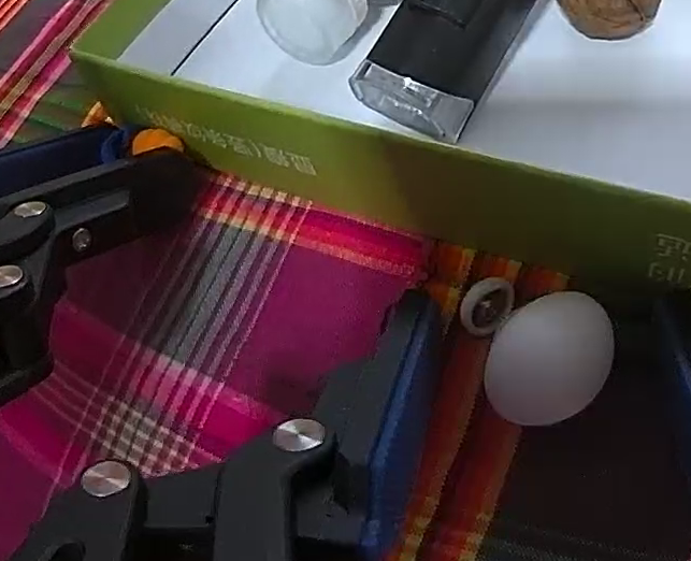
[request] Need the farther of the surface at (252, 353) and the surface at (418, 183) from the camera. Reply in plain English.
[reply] The surface at (252, 353) is the farther one.
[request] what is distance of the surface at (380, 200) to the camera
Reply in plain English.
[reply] It's 0.138 m away.
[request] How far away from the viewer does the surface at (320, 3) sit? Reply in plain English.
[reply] Maybe 0.163 m.
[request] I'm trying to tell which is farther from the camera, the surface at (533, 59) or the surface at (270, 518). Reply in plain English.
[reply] The farther one is the surface at (533, 59).
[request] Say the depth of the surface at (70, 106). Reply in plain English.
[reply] Maybe 0.213 m.
